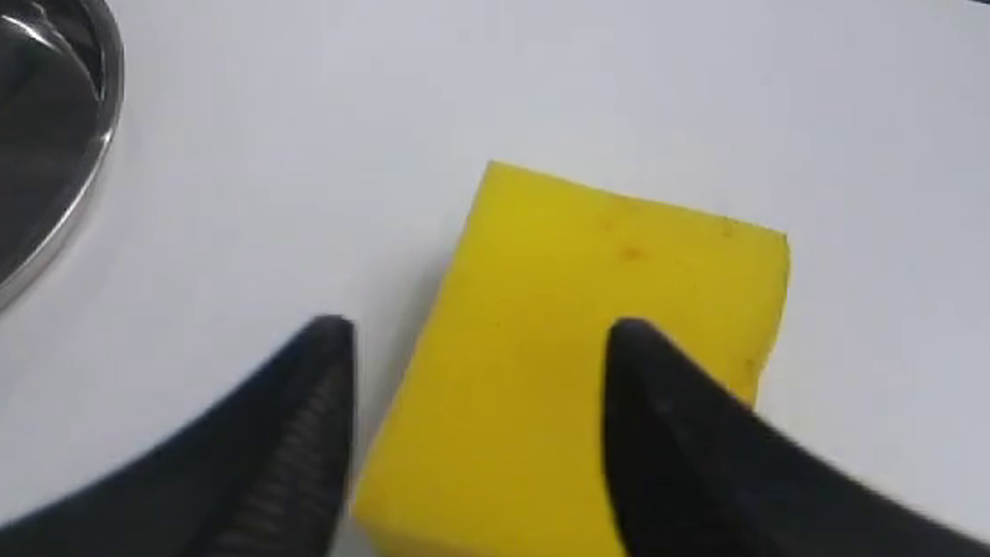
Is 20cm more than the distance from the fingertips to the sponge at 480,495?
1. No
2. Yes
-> 2.
